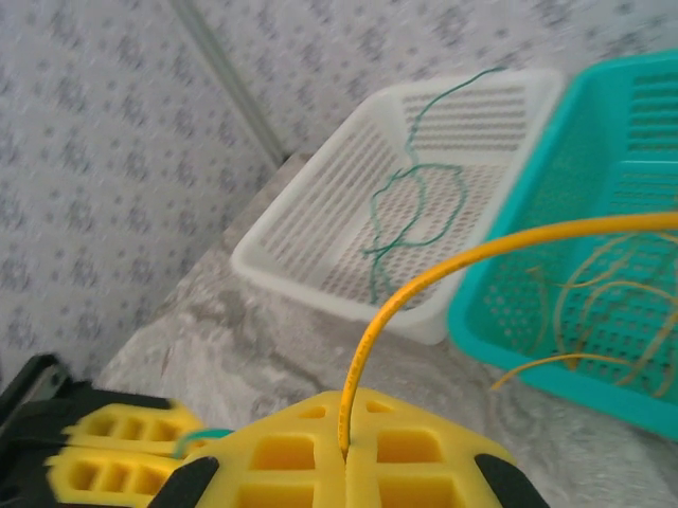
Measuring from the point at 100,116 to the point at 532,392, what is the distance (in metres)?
0.669

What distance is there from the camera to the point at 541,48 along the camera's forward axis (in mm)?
450

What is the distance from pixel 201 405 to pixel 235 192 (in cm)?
45.5

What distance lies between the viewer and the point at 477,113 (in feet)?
1.696

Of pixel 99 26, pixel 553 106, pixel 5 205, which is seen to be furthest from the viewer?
pixel 99 26

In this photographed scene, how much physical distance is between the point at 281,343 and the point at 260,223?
0.468 feet

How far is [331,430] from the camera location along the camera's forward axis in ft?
0.237

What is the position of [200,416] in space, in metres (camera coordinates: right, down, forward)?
(-0.158, 0.184, 0.465)

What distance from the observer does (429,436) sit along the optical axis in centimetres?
7.0

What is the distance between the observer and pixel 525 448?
1.008ft

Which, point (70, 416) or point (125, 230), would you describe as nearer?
point (70, 416)

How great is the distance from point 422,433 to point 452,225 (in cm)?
43.7

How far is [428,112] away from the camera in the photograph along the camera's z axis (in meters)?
0.560

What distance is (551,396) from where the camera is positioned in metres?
0.323

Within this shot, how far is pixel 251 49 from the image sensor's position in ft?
2.259

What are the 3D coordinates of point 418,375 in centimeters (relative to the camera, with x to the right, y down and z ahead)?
(7.3, 11.3, 38.5)

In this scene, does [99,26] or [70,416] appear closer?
[70,416]

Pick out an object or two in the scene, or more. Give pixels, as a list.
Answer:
- yellow cable (424, 280)
